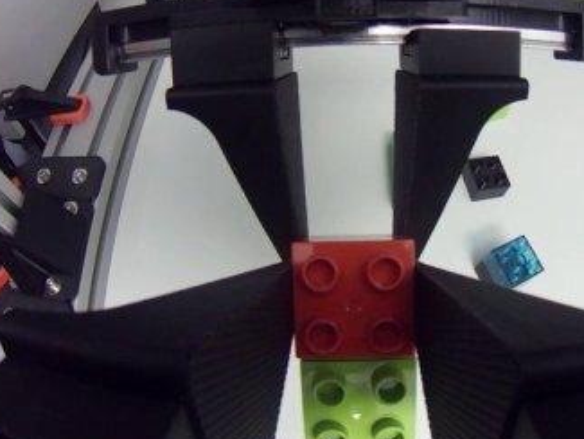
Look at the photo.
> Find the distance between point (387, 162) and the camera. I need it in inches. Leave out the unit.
13
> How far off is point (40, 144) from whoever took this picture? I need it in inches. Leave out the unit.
15
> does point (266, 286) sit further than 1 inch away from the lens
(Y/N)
Y.
